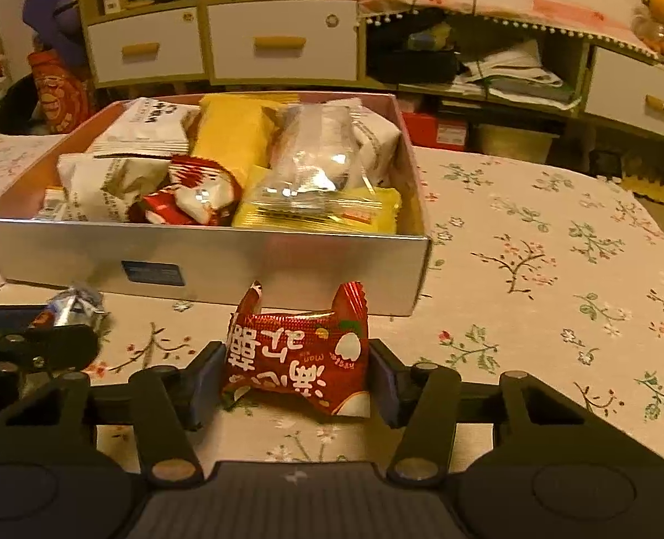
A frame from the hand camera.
Who's farther from the camera here, the spot at 421,1 or the spot at 465,97?
Farther: the spot at 465,97
What is the true 3D distance from the spot at 612,302 to the spot at 465,97? In metres, please.
Roughly 0.798m.
Depth to the spot at 283,1, please. In metres, please.
Looks like 0.785m.
Depth-wise, how much farther is the spot at 0,32 than the spot at 503,7? In metres, please.
Something like 0.397m.
Based on this photo, what's the distance between the spot at 283,1 and the spot at 458,205? In metres, please.
Best guess: 0.787m.
